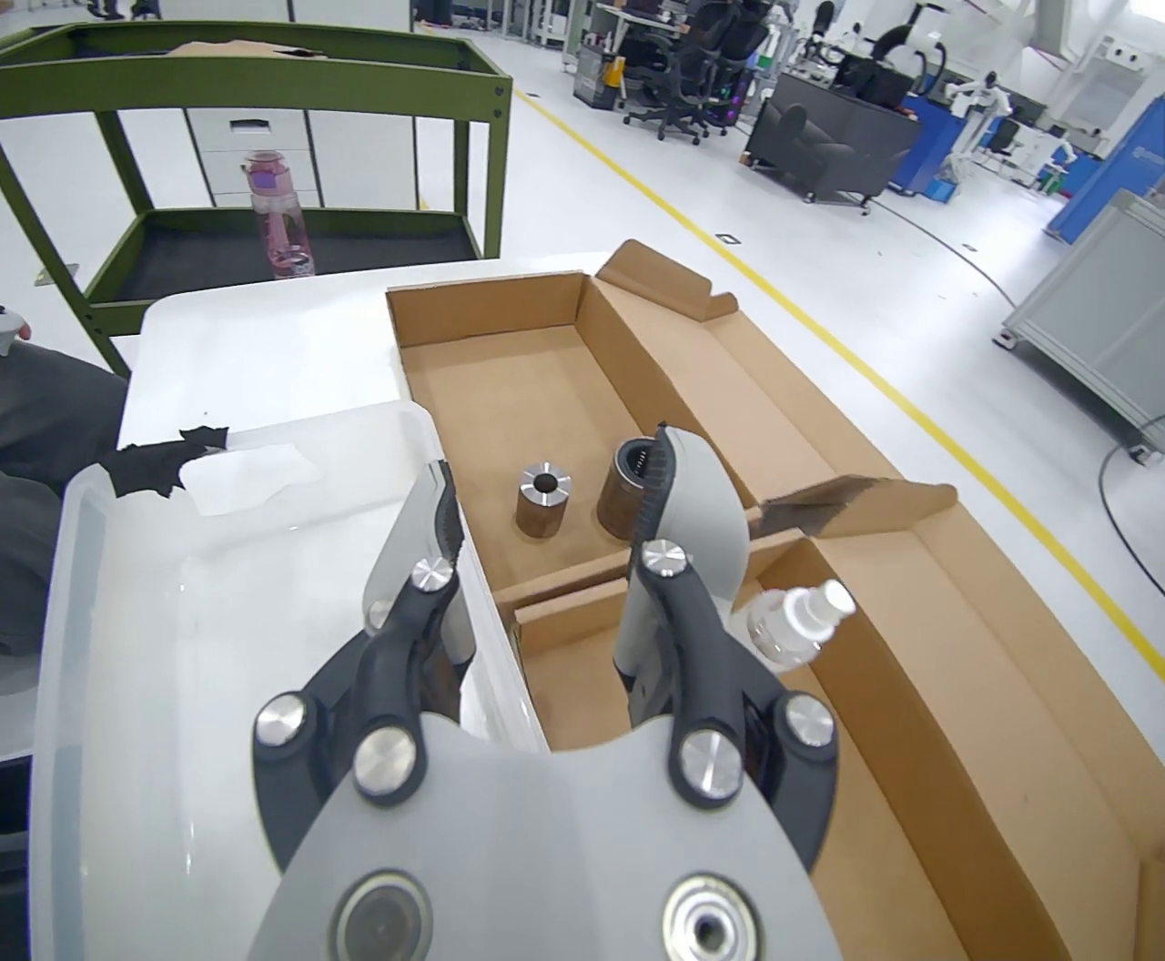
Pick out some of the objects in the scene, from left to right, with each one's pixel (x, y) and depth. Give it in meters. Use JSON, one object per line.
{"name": "black tape", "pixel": [156, 467], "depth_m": 0.242}
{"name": "white plastic bin", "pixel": [172, 622], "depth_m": 0.275}
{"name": "pink water bottle", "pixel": [277, 207], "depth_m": 0.703}
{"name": "green metal cart", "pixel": [430, 75], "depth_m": 0.530}
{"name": "metal cylinder", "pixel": [544, 490], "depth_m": 0.333}
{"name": "cardboard box", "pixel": [576, 410], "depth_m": 0.440}
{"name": "metal cylinder", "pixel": [620, 500], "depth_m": 0.328}
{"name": "black office chair", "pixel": [681, 78], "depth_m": 3.402}
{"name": "clear plastic bottle", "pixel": [789, 628], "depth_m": 0.212}
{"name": "blue cabinet", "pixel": [940, 130], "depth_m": 3.435}
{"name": "black office chair", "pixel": [999, 143], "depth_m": 4.768}

